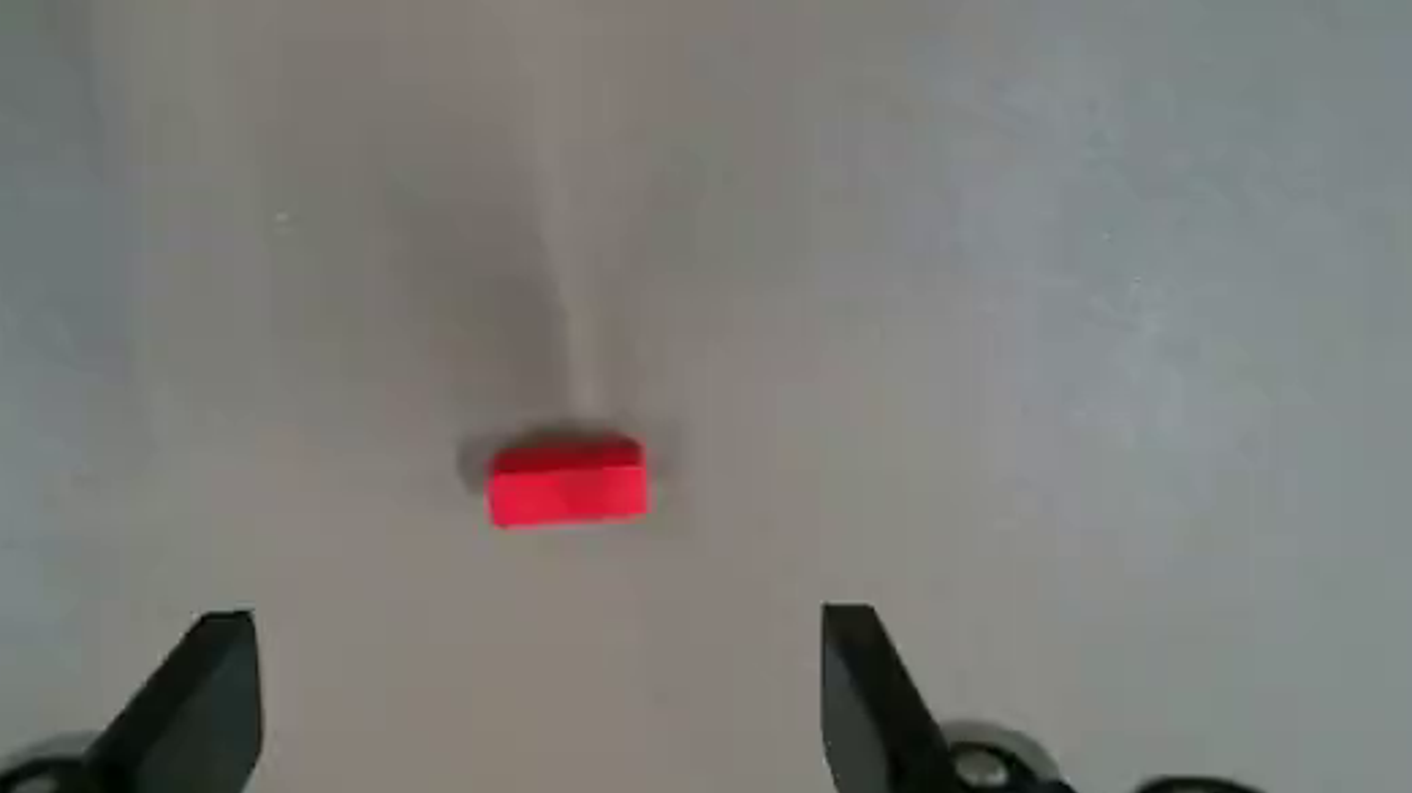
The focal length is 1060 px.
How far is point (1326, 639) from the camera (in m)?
0.231
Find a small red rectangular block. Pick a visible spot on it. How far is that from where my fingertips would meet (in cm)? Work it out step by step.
Where the fingertips would meet: at (548, 625), depth ≈ 15.6 cm
Small red rectangular block: at (563, 482), depth ≈ 20.9 cm
Ahead = object depth − fingertip depth = 20.9 − 15.6 = 5.3 cm
Right of the fingertips ≈ 0.0 cm
Down from the fingertips ≈ -1.0 cm
Distance = √(ahead² + right² + down²) = √(5.3² + 0.0² + (-1.0)²) = 5.4 cm
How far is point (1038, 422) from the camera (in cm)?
21.9
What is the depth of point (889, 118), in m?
0.204
